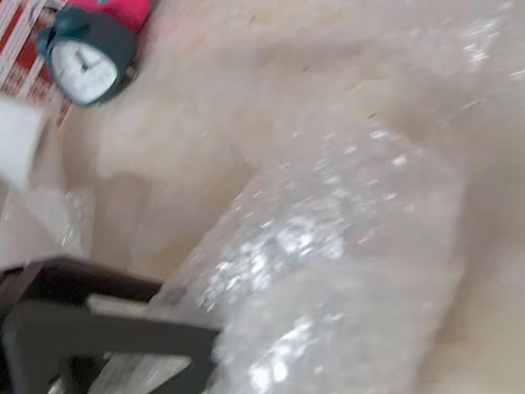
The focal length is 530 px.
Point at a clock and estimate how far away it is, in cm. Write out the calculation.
Pixel: (85, 48)
Endpoints: (55, 83), (119, 22)
Apparent span = sqrt((119 - 55)**2 + (83 - 22)**2) = 88 px
Actual span ~ 9.6 cm
Depth = focal length * actual span / apparent span = 530 * 9.6 / 88 = 57.8 cm
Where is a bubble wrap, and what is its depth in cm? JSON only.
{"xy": [325, 269], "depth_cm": 19.0}
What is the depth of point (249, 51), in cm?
42.3
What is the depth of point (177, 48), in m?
0.52
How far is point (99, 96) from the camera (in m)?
0.58
